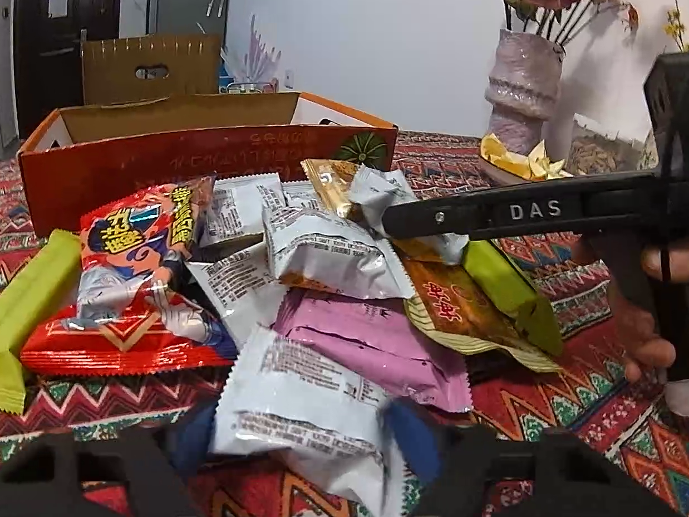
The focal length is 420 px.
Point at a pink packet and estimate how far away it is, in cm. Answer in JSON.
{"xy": [369, 334], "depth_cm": 18.3}
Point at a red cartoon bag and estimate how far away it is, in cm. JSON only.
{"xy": [136, 268], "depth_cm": 18.9}
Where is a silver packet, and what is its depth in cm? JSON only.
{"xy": [303, 408], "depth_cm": 13.4}
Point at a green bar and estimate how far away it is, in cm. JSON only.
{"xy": [13, 325], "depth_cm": 16.5}
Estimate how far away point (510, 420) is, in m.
0.175
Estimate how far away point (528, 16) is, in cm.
47.9
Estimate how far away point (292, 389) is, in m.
0.139
